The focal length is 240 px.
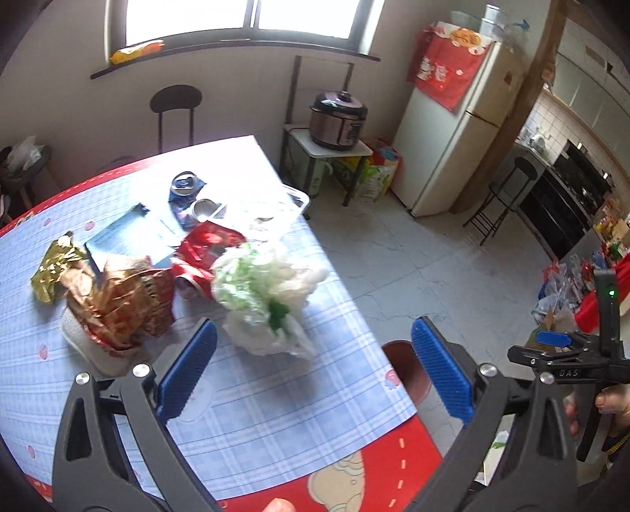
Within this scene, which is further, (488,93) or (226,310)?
(488,93)

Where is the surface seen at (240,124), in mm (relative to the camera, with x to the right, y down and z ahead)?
(-419, -714, 1170)

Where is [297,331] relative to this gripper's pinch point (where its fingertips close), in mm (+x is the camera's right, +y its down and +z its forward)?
(-18, 44, 105)

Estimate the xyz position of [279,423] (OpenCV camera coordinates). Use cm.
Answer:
(-3.9, 18.5, 21.4)

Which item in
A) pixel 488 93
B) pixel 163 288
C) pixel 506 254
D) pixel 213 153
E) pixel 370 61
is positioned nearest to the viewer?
pixel 163 288

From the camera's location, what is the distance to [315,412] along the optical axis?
8.95 inches

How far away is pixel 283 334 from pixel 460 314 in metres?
1.353

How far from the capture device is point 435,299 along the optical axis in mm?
1249

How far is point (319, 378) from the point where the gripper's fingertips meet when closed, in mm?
165

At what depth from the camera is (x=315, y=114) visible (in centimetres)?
105.1

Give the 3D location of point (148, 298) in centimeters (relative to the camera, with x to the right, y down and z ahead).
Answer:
(-17.2, 4.7, 20.4)

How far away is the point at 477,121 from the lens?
3.342 ft

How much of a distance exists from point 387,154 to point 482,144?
2.278 ft

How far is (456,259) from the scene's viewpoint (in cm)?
148.3

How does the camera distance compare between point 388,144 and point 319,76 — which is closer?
point 319,76

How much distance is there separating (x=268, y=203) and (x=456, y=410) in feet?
1.295

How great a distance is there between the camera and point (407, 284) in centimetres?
127.7

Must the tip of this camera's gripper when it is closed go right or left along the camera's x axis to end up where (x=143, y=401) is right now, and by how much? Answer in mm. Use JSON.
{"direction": "left", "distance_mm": 52}

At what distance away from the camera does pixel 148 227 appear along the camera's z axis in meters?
0.310

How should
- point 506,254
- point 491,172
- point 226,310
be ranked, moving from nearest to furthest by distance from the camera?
point 226,310
point 491,172
point 506,254

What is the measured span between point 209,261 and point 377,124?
5.535ft

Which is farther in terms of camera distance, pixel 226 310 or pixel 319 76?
pixel 319 76

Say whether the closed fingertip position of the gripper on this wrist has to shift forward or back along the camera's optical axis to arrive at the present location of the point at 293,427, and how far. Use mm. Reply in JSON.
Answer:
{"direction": "forward", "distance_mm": 83}

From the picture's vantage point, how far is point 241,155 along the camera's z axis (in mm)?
485

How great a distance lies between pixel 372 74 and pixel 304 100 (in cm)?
48.6

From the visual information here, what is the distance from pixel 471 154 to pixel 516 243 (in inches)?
50.72

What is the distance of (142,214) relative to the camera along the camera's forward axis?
1.040 feet
